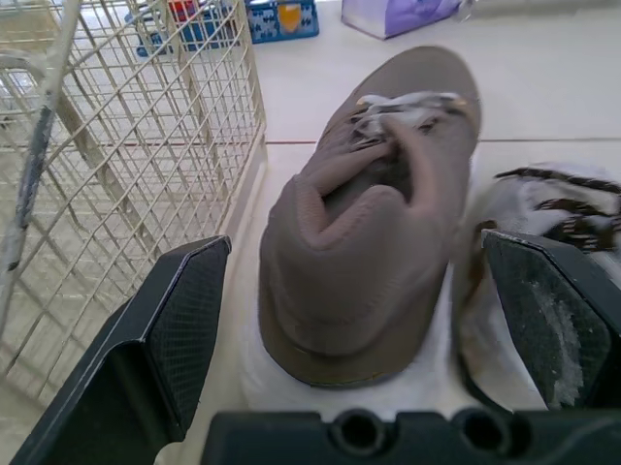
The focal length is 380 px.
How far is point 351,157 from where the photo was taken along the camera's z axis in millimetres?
131

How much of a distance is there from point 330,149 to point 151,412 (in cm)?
11.5

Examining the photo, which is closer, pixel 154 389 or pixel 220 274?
pixel 154 389

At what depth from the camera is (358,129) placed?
15.2 centimetres

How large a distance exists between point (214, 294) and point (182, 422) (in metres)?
0.03

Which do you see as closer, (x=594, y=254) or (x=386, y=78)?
(x=594, y=254)

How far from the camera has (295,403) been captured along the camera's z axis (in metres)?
0.11

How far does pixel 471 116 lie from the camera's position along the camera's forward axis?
179 millimetres

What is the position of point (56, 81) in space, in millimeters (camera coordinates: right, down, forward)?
(-60, -36, 88)

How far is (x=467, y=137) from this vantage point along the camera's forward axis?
17.2 cm

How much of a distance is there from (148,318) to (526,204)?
142mm

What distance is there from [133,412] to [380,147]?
11.1cm

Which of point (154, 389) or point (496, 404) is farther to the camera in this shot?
point (496, 404)

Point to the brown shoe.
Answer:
(369,242)

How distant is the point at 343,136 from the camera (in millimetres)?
156

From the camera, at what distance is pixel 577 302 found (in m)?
0.07

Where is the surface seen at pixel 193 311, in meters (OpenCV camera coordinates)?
(-0.024, 0.016, 0.076)

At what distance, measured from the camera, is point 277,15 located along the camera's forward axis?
1.434 ft
